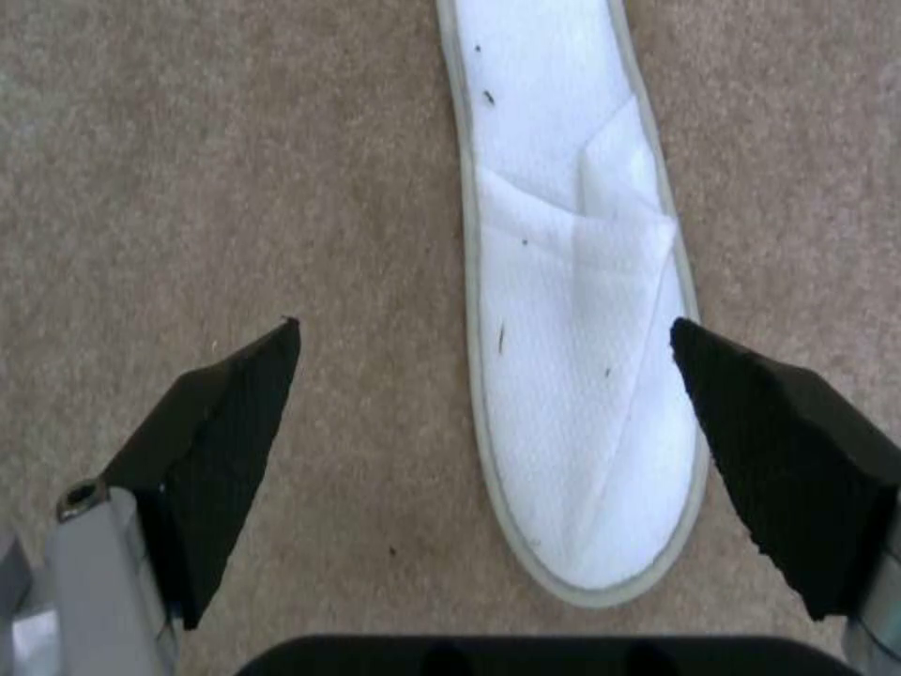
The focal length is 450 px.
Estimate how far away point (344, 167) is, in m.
0.24
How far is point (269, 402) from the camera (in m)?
0.10
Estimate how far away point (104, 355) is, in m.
0.25
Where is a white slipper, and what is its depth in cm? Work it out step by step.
Location: (592, 449)
Opposite edges: (467, 308), (692, 288)
Span in the image = sqrt((692 - 467)^2 + (308 - 288)^2) = 226 px
True span ≈ 11.2 cm
Depth = focal length * true span / span in the image = 450 * 11.2 / 226 = 22.3 cm
